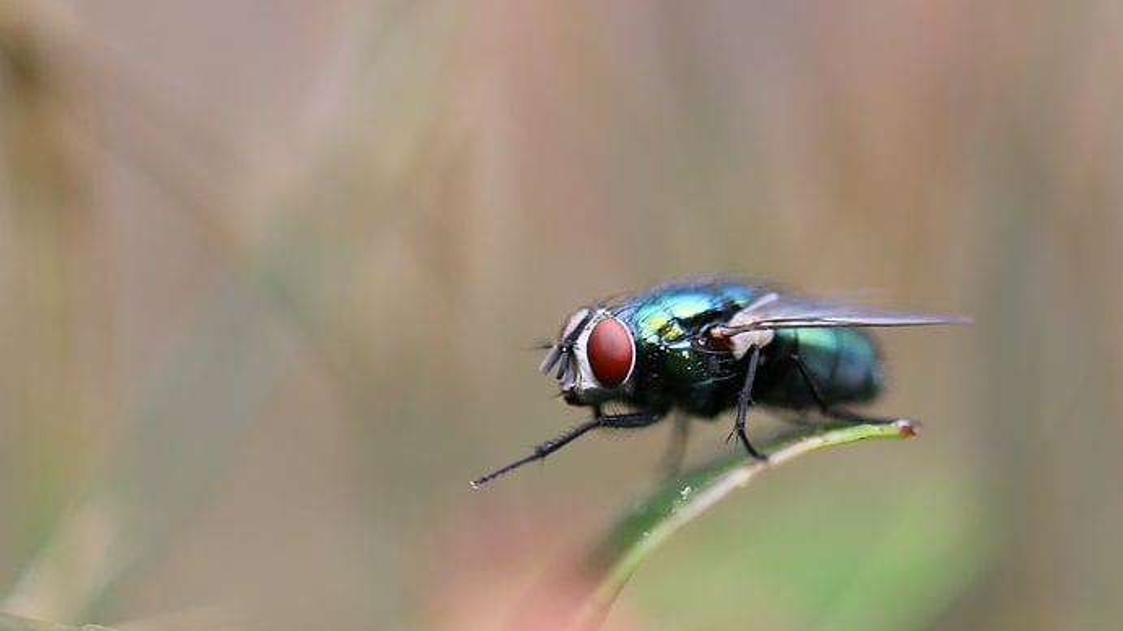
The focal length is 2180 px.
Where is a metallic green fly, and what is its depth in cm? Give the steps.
Pixel: (714, 358)
Opposite edges: (543, 368), (962, 319)
Size in pixels = sqrt((962 - 543)^2 + (368 - 319)^2) = 422 px
True size: about 1.1 cm
Depth = focal length * true size / size in pixels = 2180 * 1.1 / 422 = 5.7 cm
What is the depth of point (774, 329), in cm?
5.7
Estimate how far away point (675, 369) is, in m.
0.06
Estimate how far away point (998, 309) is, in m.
0.07
